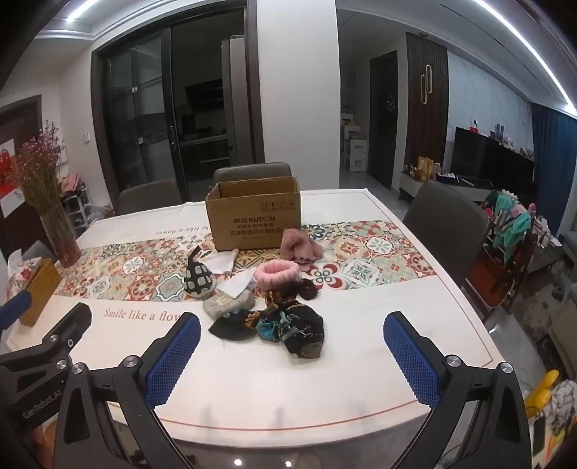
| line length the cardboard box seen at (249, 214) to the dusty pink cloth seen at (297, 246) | 14.0 centimeters. |
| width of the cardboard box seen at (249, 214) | 22.8 centimeters. |
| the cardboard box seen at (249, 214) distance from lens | 52.5 centimeters. |
